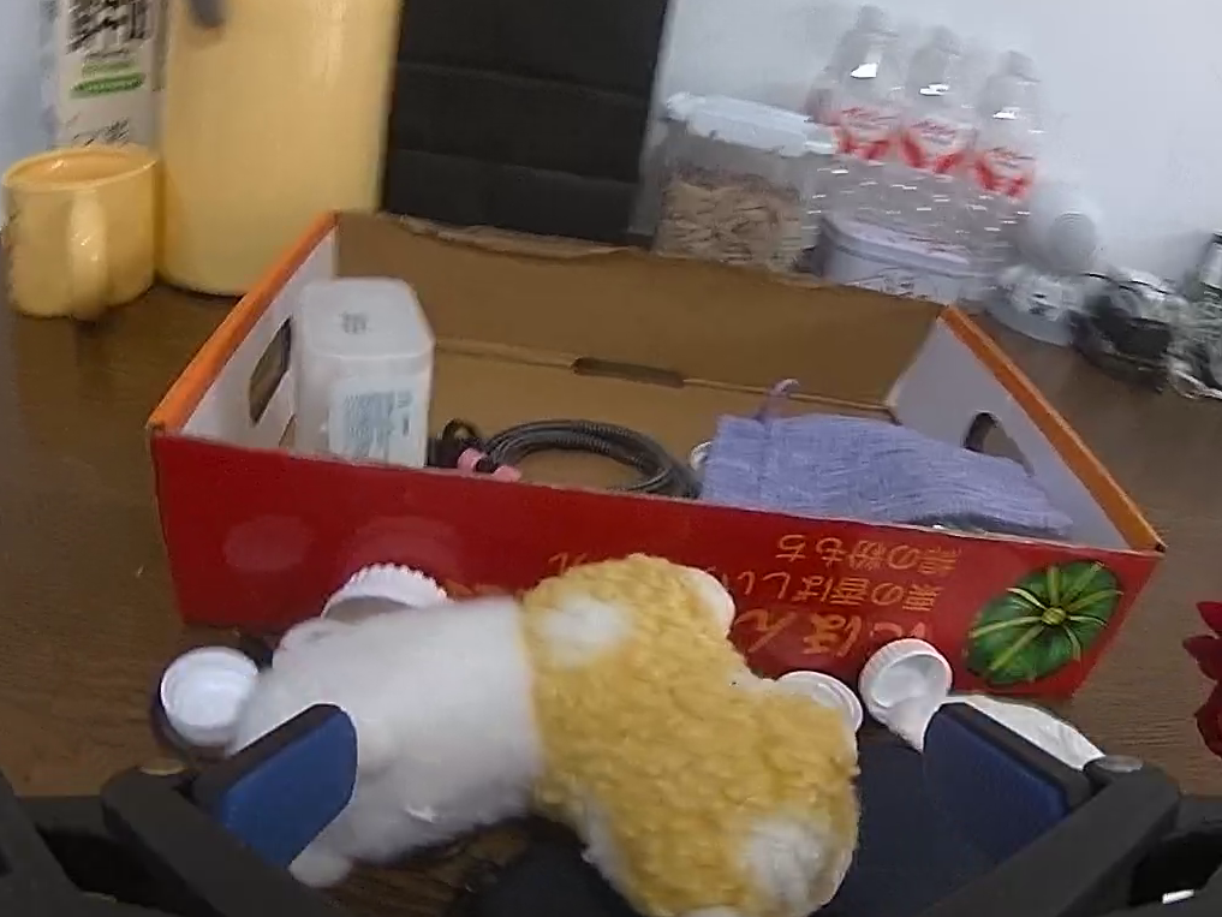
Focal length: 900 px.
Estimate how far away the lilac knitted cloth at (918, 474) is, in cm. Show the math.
Real size ≈ 13.7 cm
Opposite edges: (708, 454), (1040, 487)
Size in the image = √((1040 − 708)² + (487 − 454)²) = 334 px
Distance from the camera = focal length × real size ÷ size in the image = 900 × 13.7 ÷ 334 = 36.9 cm
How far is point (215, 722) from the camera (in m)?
0.221
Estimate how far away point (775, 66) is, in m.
0.658
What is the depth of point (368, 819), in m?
0.170
